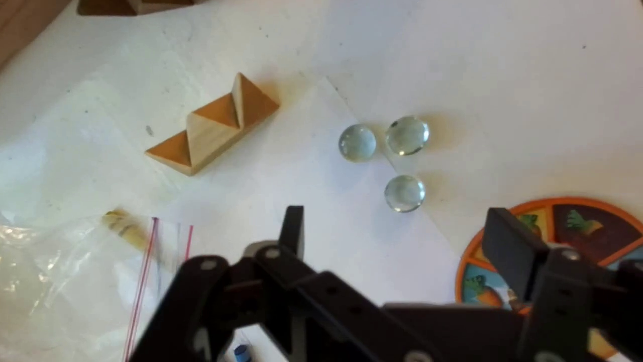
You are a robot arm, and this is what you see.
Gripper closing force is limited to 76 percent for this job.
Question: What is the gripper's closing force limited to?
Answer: The closing force is limited to 76 percent.

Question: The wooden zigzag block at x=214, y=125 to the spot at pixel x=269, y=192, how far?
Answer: Just about 4.7 cm.

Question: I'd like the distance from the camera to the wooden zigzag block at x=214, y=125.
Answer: Depth: 16.8 cm.

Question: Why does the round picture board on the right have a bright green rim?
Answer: Its rim isn't green; it is orange.

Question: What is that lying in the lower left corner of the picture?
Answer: It is a clear plastic bag with a reddish strip along its edge.

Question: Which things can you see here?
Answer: I can see zigzag wooden pieces, three clear glass pieces, a plastic bag, a round picture board, a small blue-tipped object and the black gripper.

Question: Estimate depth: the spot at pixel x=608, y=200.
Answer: Somewhere near 17.1 cm.

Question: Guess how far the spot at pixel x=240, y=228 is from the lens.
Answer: Close to 20.3 cm.

